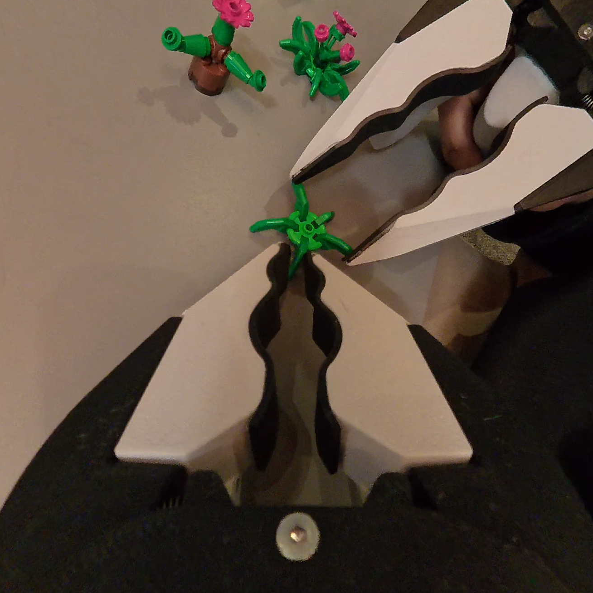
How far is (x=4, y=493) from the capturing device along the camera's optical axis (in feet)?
0.331

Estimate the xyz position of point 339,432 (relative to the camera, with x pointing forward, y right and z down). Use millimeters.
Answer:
(71, 9, 26)

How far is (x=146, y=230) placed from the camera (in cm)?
13.4

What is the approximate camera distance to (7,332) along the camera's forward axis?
0.109 meters

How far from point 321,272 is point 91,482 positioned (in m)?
0.081

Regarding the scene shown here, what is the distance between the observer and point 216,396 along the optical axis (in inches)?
2.99

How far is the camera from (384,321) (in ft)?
0.314

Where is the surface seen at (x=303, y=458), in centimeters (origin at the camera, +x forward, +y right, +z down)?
(14.4, 0.3, 6.3)

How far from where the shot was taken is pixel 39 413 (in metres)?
0.108

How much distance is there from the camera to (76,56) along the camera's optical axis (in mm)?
136

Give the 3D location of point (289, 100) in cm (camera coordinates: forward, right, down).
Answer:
(18.2, -0.3, -9.9)

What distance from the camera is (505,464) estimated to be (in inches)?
2.49

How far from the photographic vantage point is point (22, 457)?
0.104 m

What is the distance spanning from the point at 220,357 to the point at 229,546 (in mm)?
41
